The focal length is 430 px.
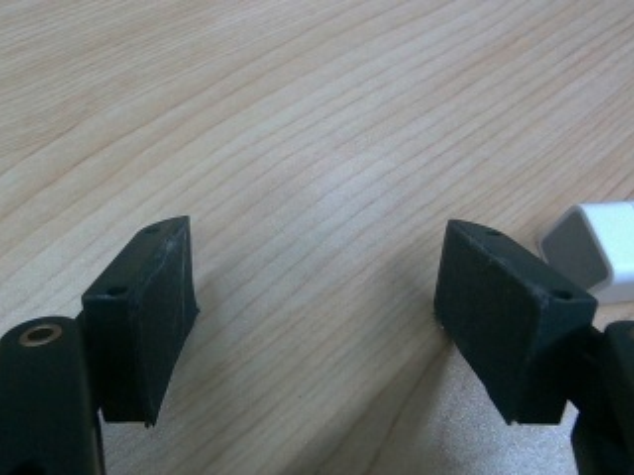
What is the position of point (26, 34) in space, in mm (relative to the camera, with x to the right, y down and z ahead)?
(-106, -74, 147)

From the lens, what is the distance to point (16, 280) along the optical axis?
10.6cm

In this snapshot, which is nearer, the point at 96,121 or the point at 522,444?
the point at 522,444

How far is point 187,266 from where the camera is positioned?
89 mm

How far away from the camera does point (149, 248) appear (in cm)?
7.7

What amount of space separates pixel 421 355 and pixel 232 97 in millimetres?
97

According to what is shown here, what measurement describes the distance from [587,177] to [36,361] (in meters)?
0.146

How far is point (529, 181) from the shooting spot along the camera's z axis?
13.2 centimetres

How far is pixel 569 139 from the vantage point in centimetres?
14.1

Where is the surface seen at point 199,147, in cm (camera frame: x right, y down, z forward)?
(-3.6, -2.8, 12.9)

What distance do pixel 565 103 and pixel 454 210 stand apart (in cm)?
6.1

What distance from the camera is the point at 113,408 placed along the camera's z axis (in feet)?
0.218

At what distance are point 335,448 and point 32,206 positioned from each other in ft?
0.340

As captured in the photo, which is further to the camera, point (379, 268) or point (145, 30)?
point (145, 30)

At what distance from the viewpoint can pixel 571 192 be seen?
0.131 metres

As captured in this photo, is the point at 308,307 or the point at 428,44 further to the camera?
the point at 428,44

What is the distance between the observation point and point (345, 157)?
131mm
